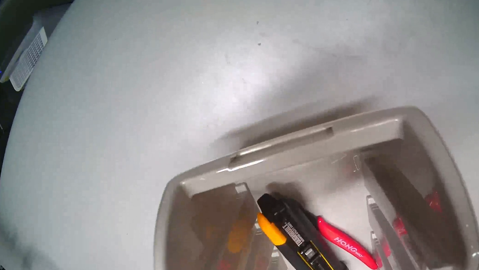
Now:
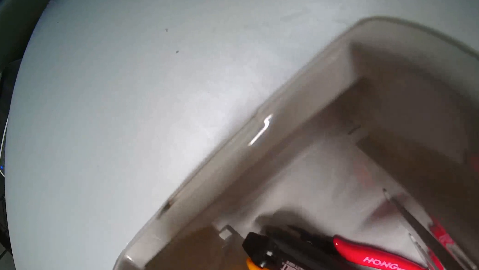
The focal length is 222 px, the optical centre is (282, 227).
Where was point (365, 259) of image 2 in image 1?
[336, 239]
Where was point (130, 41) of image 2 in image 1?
[222, 14]
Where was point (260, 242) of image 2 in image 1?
[272, 202]
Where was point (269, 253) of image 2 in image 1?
[275, 213]
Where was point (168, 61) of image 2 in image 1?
[249, 47]
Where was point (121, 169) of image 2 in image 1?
[170, 113]
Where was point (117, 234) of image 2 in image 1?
[139, 165]
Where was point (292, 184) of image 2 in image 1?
[305, 170]
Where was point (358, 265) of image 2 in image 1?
[329, 241]
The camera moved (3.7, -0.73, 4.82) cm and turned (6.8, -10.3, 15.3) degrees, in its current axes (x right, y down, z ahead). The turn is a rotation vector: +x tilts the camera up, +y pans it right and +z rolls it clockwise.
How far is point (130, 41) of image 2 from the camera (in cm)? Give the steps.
Same point in image 1: (222, 14)
Lens distortion: too large to triangulate
Estimated depth ≈ 10.0 cm
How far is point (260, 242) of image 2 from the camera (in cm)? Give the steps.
Same point in image 1: (272, 202)
Lens distortion: small
Corrected for the turn = (272, 202) rotated by (-6.8, 10.3, -15.3) degrees = (309, 226)
Parallax in x = 309 - 260 = 49 px
Pixels from centre = 309 - 282 = 27 px
Depth = (focal length * move right - pixels from centre * move ahead) / parallax = (222 * 3.7 - 27 * 4.82) / 49 = (821.4 - 130.14) / 49 = 691.26 / 49 = 14.1 cm
